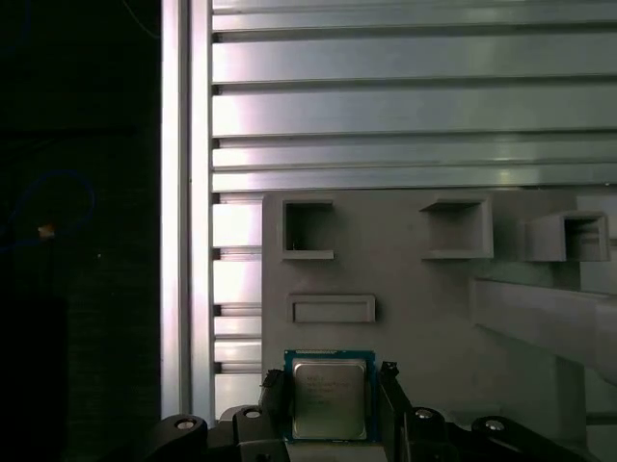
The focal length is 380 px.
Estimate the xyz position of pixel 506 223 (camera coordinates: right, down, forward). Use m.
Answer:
(0.138, -0.009, 0.262)

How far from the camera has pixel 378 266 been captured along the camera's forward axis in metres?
0.262

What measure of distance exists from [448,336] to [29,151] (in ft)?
4.450

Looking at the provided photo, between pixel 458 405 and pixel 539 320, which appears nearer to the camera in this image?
pixel 539 320

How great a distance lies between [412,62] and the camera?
0.904 ft

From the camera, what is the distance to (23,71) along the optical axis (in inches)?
46.56

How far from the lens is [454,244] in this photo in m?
0.262

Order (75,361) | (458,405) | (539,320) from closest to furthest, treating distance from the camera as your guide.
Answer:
1. (539,320)
2. (458,405)
3. (75,361)

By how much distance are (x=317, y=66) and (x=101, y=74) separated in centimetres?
116.4

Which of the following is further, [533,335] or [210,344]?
[210,344]

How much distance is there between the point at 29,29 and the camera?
3.908 ft

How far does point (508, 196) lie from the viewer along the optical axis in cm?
26.4

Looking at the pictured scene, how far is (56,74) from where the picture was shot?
117.8cm

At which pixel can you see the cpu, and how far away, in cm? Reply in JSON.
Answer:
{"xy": [330, 404], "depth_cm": 15.2}

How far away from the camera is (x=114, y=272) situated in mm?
1134

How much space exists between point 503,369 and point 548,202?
0.390ft

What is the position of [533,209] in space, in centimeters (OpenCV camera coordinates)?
(15.7, -1.9, 26.2)

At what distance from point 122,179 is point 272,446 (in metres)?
1.213
